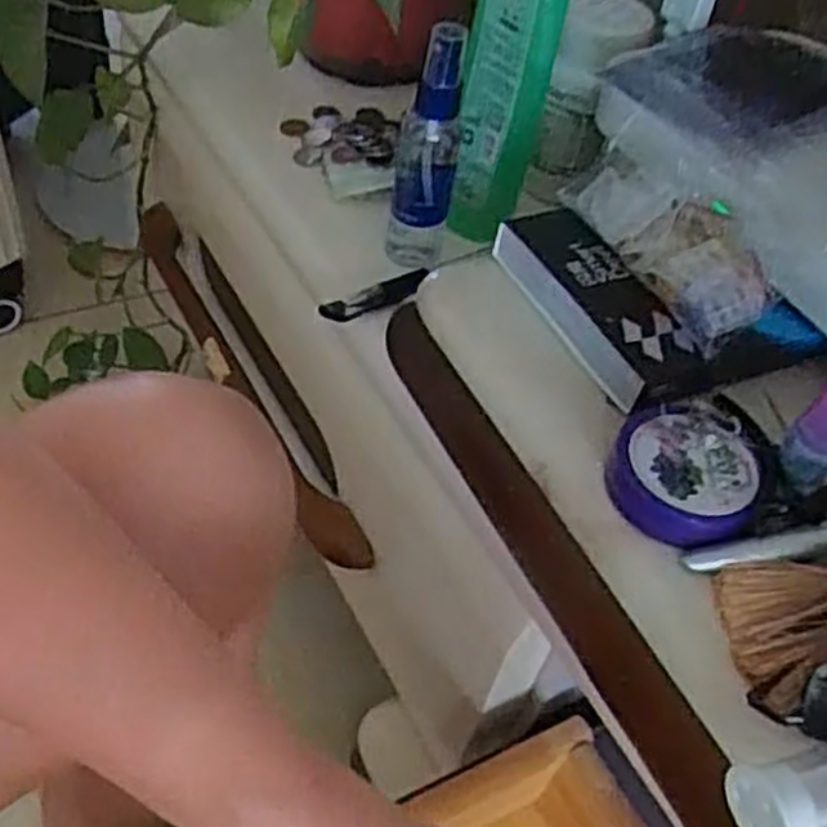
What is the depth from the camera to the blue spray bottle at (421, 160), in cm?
49.0
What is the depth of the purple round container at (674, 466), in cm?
33.2
